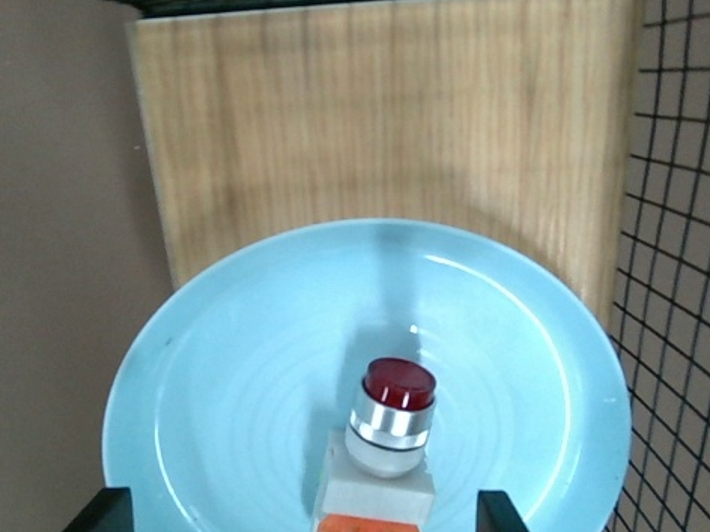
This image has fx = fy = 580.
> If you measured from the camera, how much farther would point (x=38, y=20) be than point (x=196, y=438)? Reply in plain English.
Close to 3.8 inches.
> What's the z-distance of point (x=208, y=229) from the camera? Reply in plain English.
Somewhere near 7.6 inches.
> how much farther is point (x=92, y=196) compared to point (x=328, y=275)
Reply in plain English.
It's 5.7 inches farther away.
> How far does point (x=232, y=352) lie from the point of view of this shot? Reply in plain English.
I'd estimate 8.0 inches.
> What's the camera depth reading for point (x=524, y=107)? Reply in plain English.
It's about 7.4 inches away.
